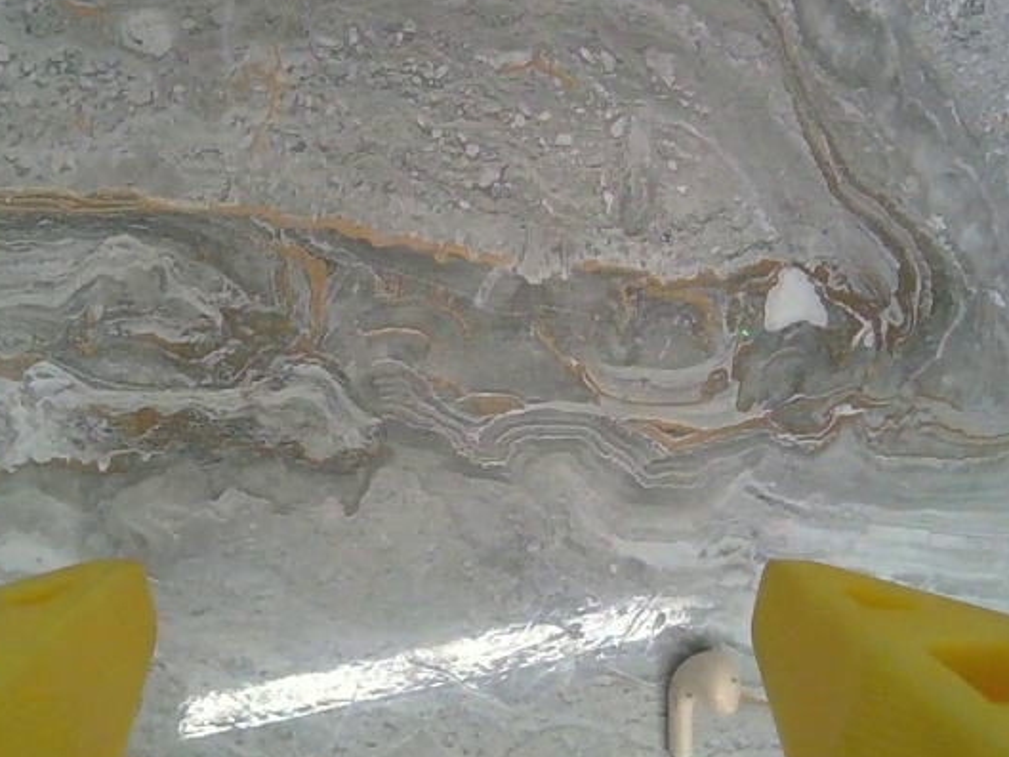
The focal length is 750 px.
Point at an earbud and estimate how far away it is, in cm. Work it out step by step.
Pixel: (706, 677)
Opposite edges: (667, 729), (732, 662)
Size in pixels = sqrt((732 - 667)**2 + (729 - 662)**2) = 93 px
Physical size ~ 2.6 cm
Distance from the camera = focal length * physical size / size in pixels = 750 * 2.6 / 93 = 21.0 cm
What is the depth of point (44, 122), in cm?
15.6
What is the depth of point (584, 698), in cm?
19.7
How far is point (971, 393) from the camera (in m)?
0.231
